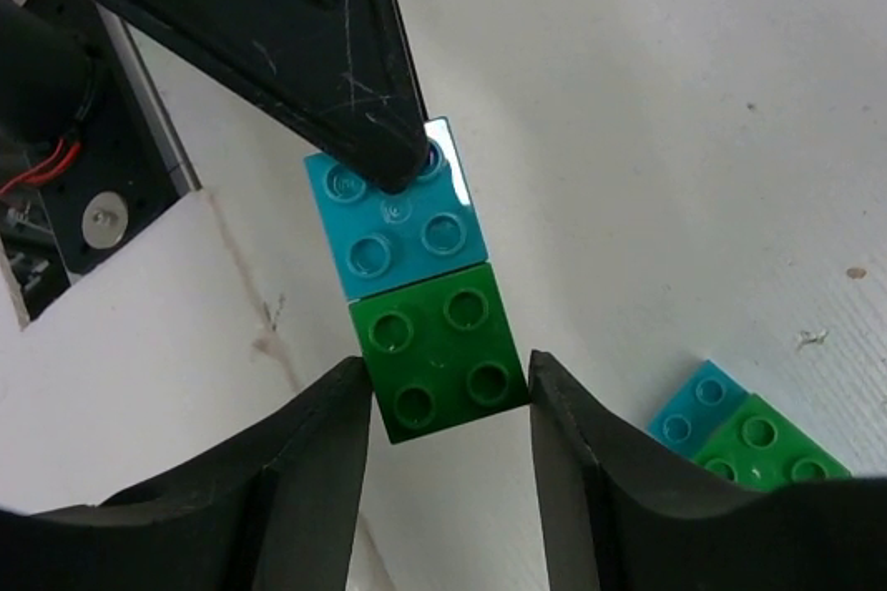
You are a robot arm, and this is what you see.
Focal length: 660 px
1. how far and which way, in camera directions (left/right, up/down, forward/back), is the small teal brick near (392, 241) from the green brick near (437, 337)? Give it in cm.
0.9 cm left, 2.0 cm up and 0.1 cm back.
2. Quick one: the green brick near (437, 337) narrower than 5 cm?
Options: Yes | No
Yes
